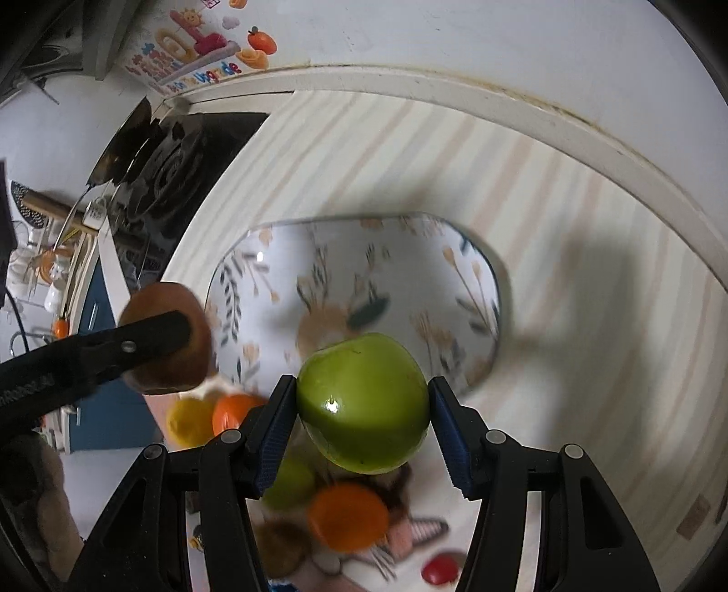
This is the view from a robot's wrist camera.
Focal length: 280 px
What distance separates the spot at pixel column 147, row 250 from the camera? 16.1 inches
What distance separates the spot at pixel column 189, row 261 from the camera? 13.6 inches
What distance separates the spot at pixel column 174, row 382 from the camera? 4.6 inches
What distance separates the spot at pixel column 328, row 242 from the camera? 9.7 inches
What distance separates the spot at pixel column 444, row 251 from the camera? 8.1 inches
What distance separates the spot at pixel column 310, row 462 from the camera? 9.0 inches
